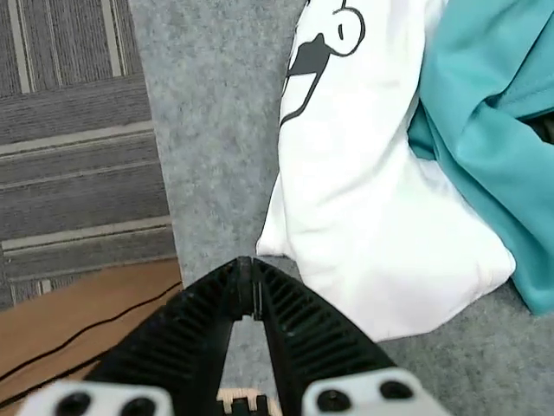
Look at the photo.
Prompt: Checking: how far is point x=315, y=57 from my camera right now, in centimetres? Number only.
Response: 22.5

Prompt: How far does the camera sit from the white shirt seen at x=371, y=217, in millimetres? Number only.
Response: 224

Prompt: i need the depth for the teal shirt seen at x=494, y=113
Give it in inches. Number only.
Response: 8.3

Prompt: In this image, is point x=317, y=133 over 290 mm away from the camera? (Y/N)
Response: N

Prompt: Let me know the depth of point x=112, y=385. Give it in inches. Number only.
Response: 3.0

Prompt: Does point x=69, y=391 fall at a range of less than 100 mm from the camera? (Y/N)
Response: Y

